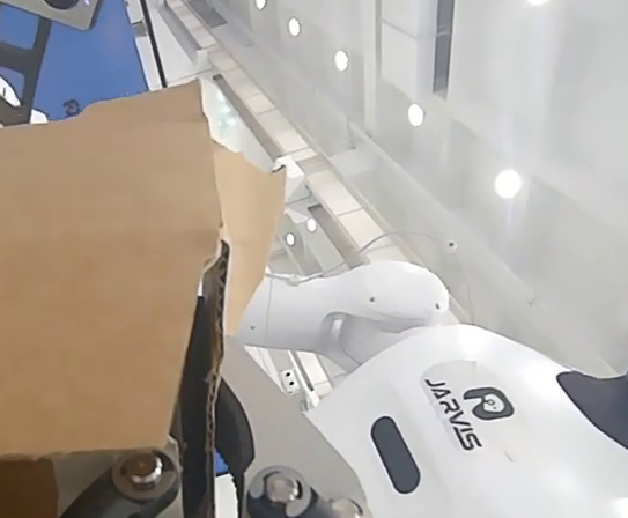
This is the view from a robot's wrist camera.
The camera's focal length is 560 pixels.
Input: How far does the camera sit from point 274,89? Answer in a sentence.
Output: Point 274,89 appears at a camera distance of 26.1 feet.
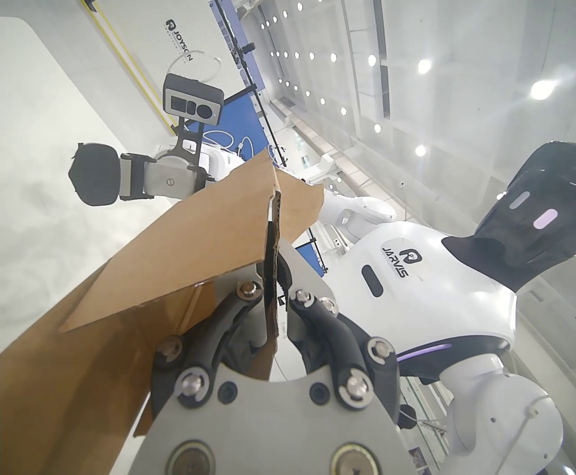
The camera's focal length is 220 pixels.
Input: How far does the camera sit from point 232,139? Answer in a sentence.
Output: Point 232,139 appears at a camera distance of 9.7 feet.
